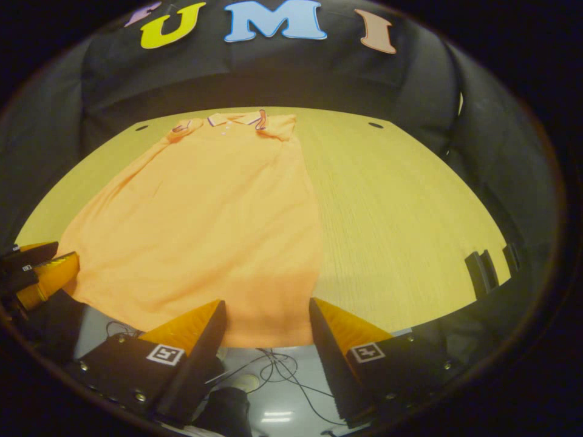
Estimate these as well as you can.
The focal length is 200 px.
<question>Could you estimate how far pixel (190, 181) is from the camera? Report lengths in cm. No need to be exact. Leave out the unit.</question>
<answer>24</answer>
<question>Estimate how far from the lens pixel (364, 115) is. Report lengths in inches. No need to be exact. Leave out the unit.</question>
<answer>26</answer>
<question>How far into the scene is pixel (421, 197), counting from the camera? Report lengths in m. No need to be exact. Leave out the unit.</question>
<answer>0.27</answer>
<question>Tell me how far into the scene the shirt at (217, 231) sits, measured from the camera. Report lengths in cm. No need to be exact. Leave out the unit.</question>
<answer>18</answer>
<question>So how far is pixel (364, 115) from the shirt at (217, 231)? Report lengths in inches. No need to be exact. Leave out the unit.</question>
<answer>31</answer>
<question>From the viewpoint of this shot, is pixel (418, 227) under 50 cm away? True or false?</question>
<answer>true</answer>
